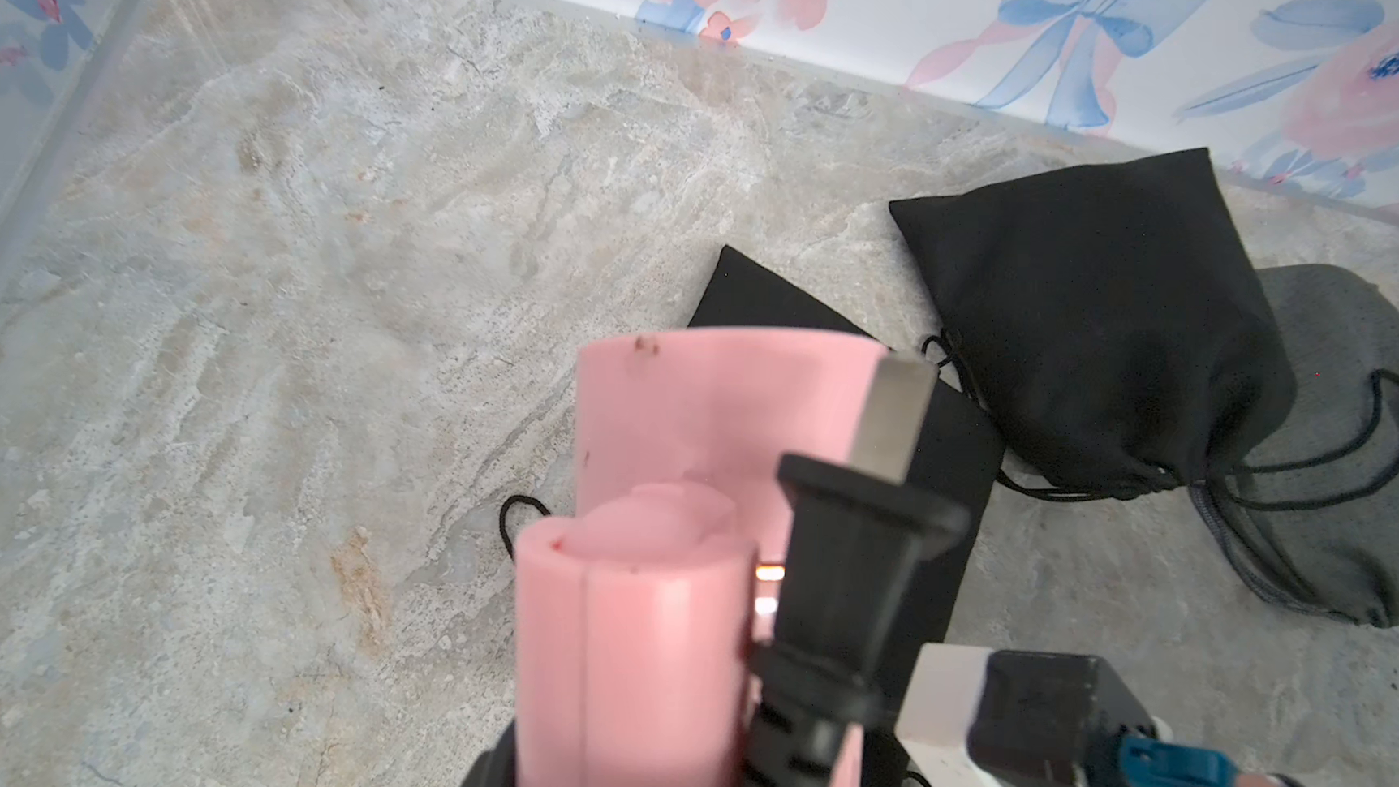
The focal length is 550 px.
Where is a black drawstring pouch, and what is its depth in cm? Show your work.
Position in the image: (1113, 345)
Opposite edges: (1045, 173), (1170, 487)
Apparent size = sqrt((1170 - 1045)^2 + (487 - 173)^2) = 338 px
Physical size: about 19.1 cm
Depth = focal length * physical size / apparent size = 550 * 19.1 / 338 = 31.1 cm
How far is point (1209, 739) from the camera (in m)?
0.316
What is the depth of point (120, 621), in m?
0.241
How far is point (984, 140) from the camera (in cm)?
43.9
